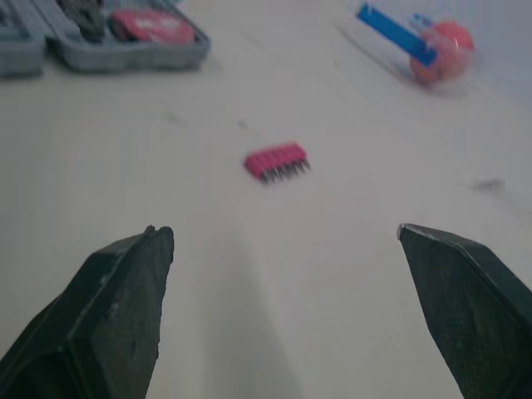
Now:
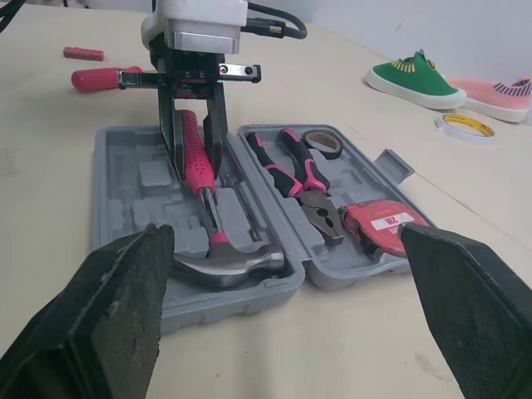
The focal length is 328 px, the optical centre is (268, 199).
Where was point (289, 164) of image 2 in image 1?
out of view
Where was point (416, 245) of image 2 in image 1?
on the gripper
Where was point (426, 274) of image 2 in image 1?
on the gripper
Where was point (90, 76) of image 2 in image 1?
out of view
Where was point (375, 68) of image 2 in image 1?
out of view
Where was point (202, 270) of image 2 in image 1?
out of view
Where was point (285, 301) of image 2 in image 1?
[30, 69]
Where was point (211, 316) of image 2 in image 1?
out of view
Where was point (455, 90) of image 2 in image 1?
out of view
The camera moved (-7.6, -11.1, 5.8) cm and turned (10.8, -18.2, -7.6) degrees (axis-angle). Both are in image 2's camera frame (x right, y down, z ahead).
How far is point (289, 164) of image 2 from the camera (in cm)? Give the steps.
Same point in image 1: out of view, so can't triangulate
Depth ~ 29.5 cm
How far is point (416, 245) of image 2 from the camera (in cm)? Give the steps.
Same point in image 1: it moves with the camera, so can't triangulate
Depth ~ 9.2 cm
